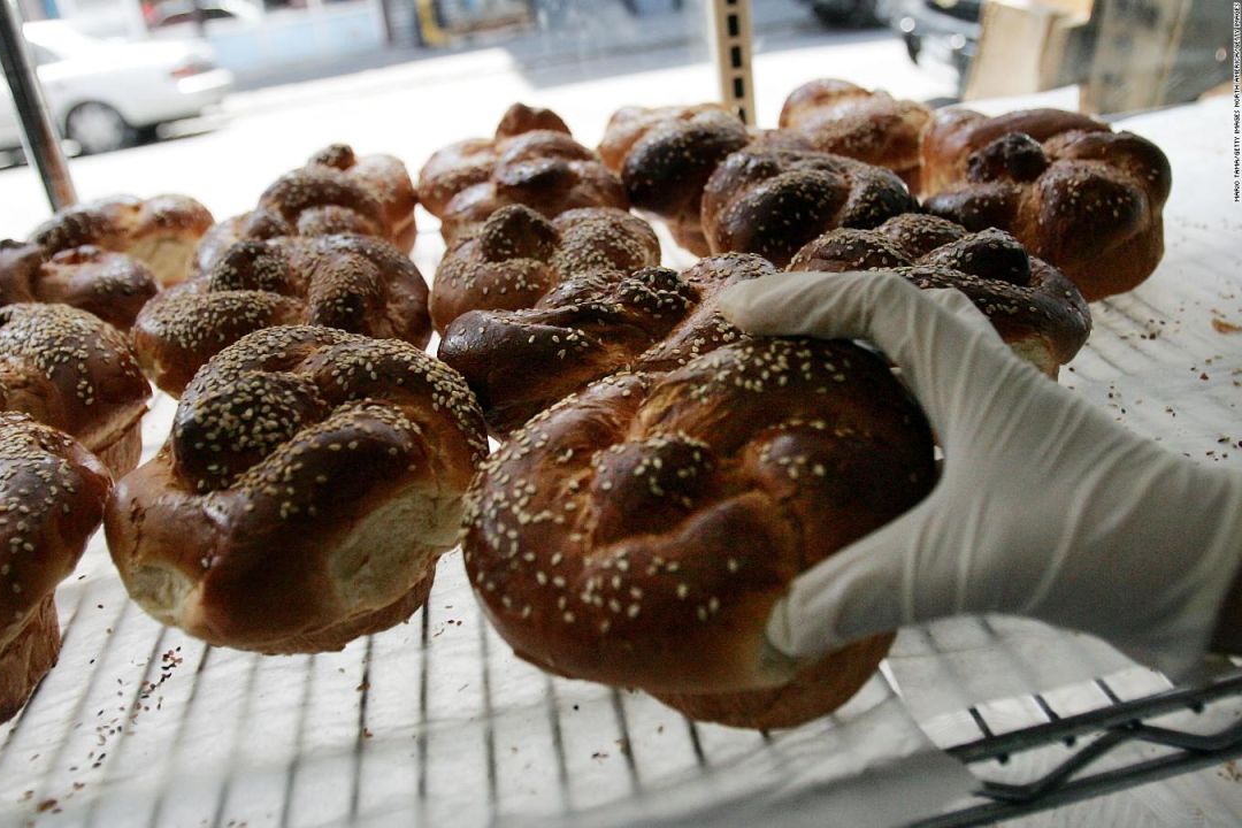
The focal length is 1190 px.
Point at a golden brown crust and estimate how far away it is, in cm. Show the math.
Position in the image: (689, 510)
Edges: (485, 612), (914, 404)
Size in the image = √((914 - 485)² + (612 - 404)²) = 477 px
Real size ≈ 16.0 cm
Depth = focal length · real size / size in the image = 1190 · 16.0 / 477 = 39.9 cm
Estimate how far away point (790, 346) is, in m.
0.421
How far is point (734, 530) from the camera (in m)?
0.384
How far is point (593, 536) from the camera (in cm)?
40.4
